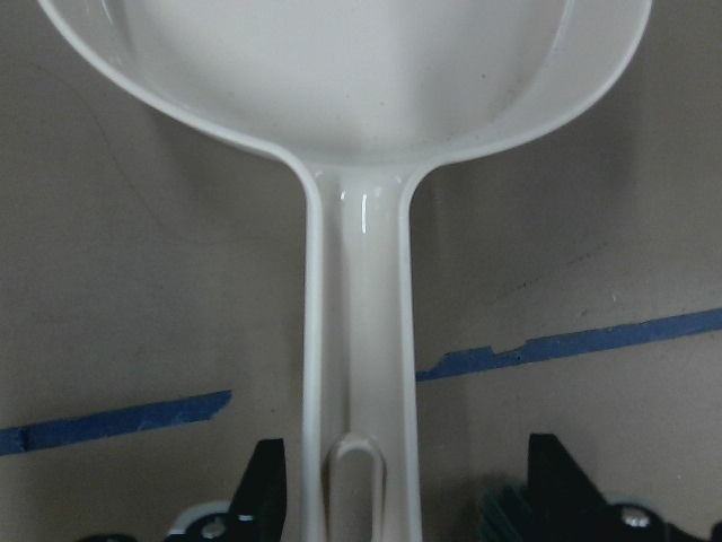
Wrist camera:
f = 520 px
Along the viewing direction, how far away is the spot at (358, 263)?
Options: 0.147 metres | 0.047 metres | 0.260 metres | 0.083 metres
0.147 metres
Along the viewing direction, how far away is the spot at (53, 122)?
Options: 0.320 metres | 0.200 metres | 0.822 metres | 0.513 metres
0.200 metres
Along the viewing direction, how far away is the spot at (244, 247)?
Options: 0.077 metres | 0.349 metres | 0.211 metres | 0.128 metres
0.211 metres
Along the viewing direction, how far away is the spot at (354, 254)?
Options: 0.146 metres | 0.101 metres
0.146 metres
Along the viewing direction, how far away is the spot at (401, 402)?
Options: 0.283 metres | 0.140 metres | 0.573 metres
0.140 metres
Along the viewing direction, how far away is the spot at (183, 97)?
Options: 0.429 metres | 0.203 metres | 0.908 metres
0.203 metres
